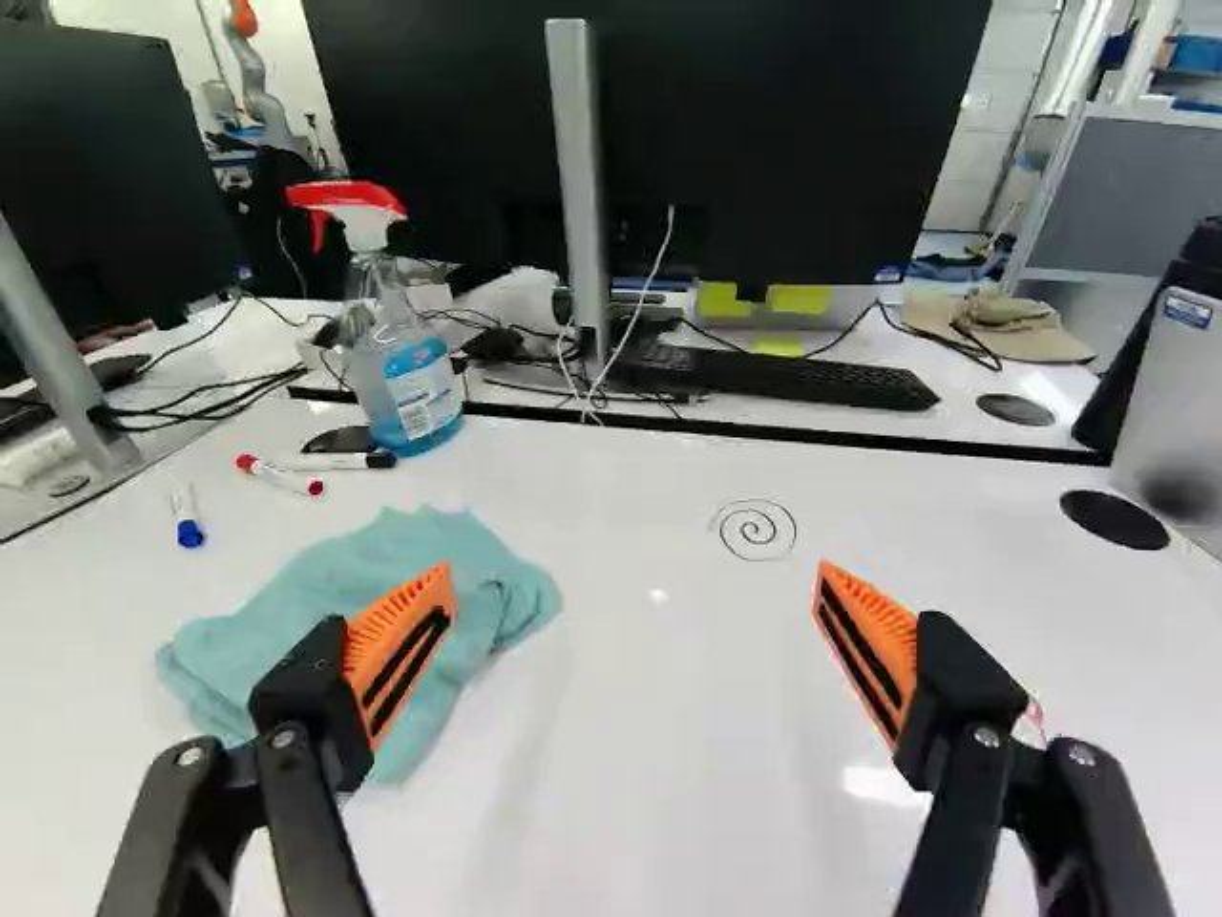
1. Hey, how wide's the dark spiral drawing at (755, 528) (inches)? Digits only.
2.9
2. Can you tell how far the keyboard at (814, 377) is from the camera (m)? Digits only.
0.626
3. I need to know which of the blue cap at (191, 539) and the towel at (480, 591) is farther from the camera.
blue cap
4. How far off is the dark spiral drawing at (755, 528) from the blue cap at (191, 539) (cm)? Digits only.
50.6
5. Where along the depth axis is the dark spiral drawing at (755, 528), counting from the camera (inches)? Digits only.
16.8
